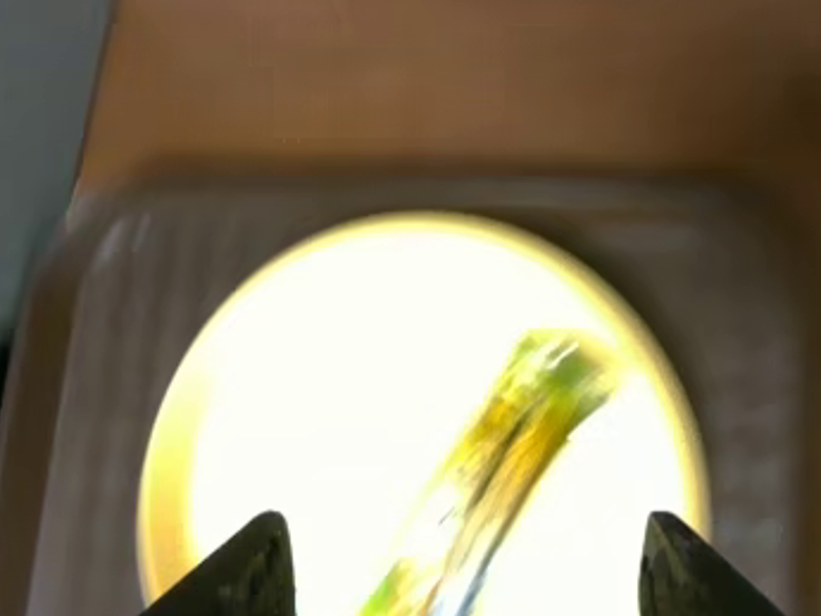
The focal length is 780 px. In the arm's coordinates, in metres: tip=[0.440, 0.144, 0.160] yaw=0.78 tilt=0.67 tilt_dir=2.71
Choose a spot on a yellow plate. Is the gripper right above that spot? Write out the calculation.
Yellow plate: pixel (346, 360)
Going straight down, the gripper lands at: (592, 500)
Offset right in the picture ≈ -0.084 m
Offset up in the picture ≈ 0.046 m
Picture right, in the arm's axes = (cos(yaw), sin(yaw)) = (cos(0.78), sin(0.78)) = (0.711, 0.703)
Picture up, in the arm's axes = (-sin(yaw), cos(yaw)) = (-0.703, 0.711)
Move = offset right × picture right + offset up × picture up = -0.084 × (0.711, 0.703) + 0.046 × (-0.703, 0.711) = (-0.092, -0.026) m
Target = tip + move = (0.440, 0.144) + (-0.092, -0.026) = (0.348, 0.118) m
Length of the move = √((-0.092)² + (-0.026)²) = 0.096 m
Lined up (within 0.02 m)? 0.096 ≥ 0.02, so no
